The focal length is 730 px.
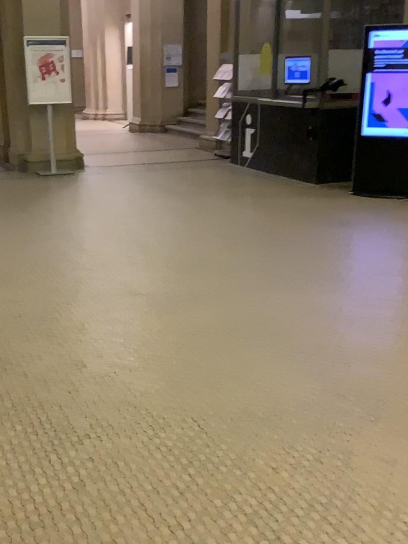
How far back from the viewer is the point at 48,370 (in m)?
3.68

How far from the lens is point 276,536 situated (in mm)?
2378

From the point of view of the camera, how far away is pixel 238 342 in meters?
4.11

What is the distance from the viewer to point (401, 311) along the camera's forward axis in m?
4.65

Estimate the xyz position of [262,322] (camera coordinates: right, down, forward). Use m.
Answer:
(0.35, 0.30, 4.44)

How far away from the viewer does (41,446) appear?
2.92 meters

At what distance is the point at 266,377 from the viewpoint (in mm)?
3654

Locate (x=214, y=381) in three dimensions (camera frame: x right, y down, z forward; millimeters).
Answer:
(52, 538, 3602)

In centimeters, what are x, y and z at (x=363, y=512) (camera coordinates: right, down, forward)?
(55, 83, 252)

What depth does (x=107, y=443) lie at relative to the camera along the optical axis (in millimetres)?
2962

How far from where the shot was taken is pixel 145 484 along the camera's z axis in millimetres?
2670

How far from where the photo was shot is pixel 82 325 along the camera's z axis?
14.2 feet
